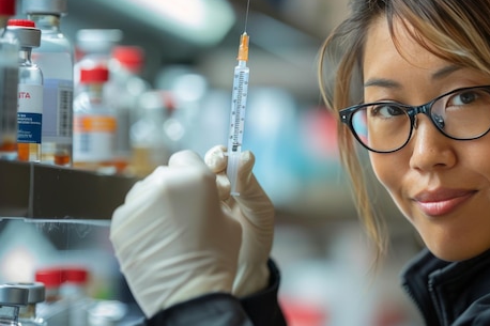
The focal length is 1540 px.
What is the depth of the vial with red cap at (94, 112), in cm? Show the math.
Edge pixels: (94, 65), (94, 170)
Real span: about 9.5 cm
Apparent span = 170 - 65 = 105 px
Depth = focal length * real span / apparent span = 1540 * 9.5 / 105 = 139.3 cm
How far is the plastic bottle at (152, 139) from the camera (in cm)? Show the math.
Edge pixels: (149, 90), (146, 176)
Real span: about 9.1 cm
Apparent span = sqrt((149 - 146)^2 + (176 - 90)^2) = 86 px
Depth = focal length * real span / apparent span = 1540 * 9.1 / 86 = 163.0 cm
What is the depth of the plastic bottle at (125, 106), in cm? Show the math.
Edge pixels: (138, 46), (119, 171)
Real span: about 12.8 cm
Apparent span = sqrt((138 - 119)^2 + (171 - 46)^2) = 126 px
Depth = focal length * real span / apparent span = 1540 * 12.8 / 126 = 156.4 cm
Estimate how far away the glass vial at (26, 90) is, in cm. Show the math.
Edge pixels: (22, 18), (34, 161)
Real span: about 10.5 cm
Apparent span = sqrt((34 - 22)^2 + (161 - 18)^2) = 144 px
Depth = focal length * real span / apparent span = 1540 * 10.5 / 144 = 112.3 cm
